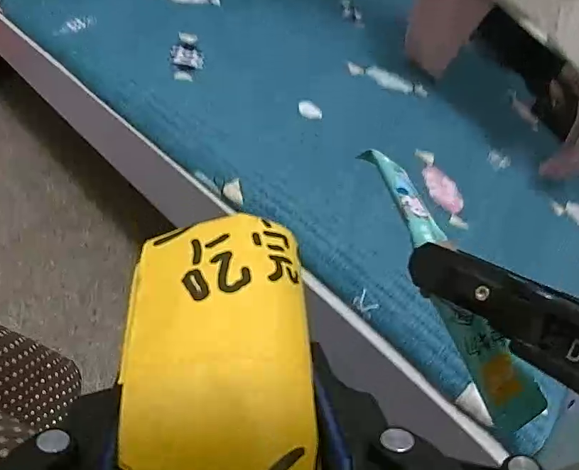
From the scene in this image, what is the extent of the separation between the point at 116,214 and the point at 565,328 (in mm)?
1026

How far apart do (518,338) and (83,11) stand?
3.195ft

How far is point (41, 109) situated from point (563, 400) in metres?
1.445

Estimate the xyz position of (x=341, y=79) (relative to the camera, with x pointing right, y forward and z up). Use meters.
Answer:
(0.108, 0.817, 0.303)

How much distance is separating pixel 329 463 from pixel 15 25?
1024 millimetres

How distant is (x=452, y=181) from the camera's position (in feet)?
2.336

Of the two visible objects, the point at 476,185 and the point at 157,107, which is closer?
the point at 157,107

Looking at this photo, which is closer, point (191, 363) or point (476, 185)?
point (191, 363)

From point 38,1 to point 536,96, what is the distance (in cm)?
131.6

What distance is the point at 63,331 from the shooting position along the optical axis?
0.802m

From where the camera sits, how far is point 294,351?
9.7 cm

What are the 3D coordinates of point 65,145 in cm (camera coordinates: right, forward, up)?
(-61.4, 108.3, 25.7)

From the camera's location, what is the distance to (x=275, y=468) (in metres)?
0.078

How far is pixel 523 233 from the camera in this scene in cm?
68.9

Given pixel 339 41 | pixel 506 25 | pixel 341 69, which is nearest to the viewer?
pixel 341 69

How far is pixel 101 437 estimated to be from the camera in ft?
0.246

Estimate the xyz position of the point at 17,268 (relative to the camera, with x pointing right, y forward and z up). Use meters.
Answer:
(-0.609, 0.845, -0.073)

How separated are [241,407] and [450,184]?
69.3 cm

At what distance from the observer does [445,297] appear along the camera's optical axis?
154 mm

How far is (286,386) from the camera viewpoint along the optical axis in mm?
89

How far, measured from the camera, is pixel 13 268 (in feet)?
2.765

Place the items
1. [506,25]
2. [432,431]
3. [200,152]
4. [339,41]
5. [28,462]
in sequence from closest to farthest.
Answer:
[28,462]
[432,431]
[200,152]
[339,41]
[506,25]

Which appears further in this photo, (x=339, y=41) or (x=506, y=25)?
(x=506, y=25)
